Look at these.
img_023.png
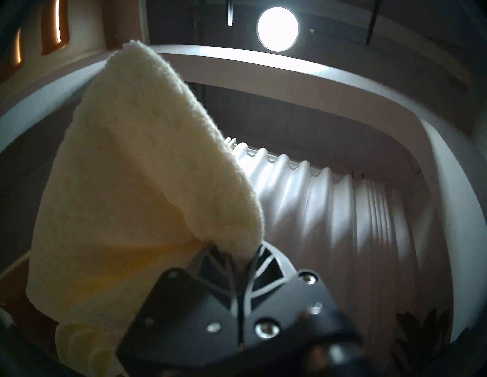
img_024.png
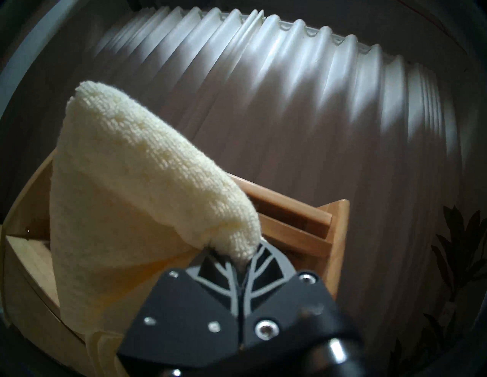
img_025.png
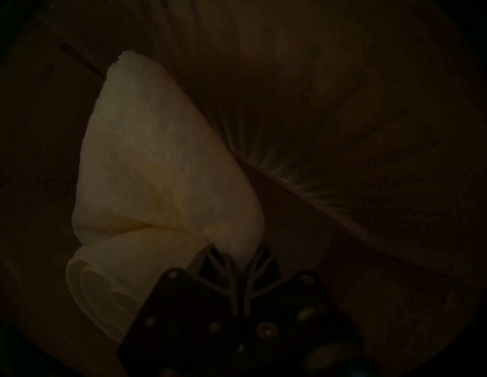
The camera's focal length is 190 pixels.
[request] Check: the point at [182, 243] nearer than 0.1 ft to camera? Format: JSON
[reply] {"result": false}
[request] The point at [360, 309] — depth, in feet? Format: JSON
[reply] {"result_ft": 0.6}
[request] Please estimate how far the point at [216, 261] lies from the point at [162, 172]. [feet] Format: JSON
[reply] {"result_ft": 0.2}
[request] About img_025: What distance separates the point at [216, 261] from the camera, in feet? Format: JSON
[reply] {"result_ft": 0.3}
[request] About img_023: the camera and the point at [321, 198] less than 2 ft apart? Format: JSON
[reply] {"result": false}
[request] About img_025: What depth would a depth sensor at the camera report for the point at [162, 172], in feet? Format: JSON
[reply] {"result_ft": 0.3}
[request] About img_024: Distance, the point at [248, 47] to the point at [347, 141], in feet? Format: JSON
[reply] {"result_ft": 3.5}
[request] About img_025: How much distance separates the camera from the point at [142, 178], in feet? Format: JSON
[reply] {"result_ft": 0.3}
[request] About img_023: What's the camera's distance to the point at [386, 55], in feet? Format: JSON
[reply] {"result_ft": 5.4}
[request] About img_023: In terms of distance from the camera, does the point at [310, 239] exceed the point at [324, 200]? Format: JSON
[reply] {"result": false}
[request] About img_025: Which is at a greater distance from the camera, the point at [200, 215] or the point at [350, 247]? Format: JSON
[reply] {"result": "point at [350, 247]"}
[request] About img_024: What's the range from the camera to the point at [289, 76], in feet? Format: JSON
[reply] {"result_ft": 4.2}
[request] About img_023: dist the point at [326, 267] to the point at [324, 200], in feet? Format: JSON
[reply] {"result_ft": 2.0}
